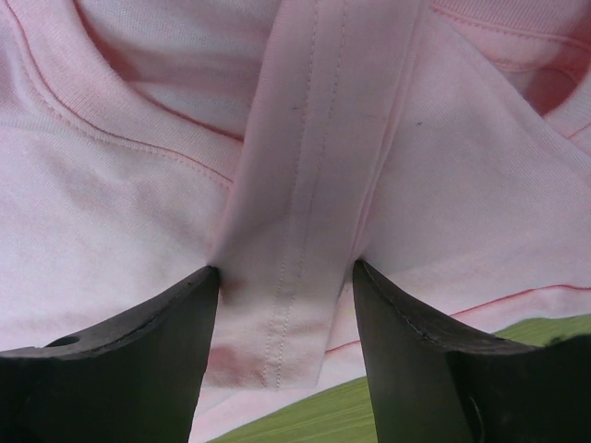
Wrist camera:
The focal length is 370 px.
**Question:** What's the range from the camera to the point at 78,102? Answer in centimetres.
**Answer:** 11.0cm

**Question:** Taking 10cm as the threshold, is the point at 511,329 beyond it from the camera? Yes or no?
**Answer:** yes

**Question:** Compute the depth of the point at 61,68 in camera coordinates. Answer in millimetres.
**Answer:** 105mm

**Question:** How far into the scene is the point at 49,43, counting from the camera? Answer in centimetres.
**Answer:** 10.1cm

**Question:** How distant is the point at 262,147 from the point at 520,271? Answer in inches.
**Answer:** 4.2in

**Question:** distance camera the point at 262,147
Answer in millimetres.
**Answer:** 113mm

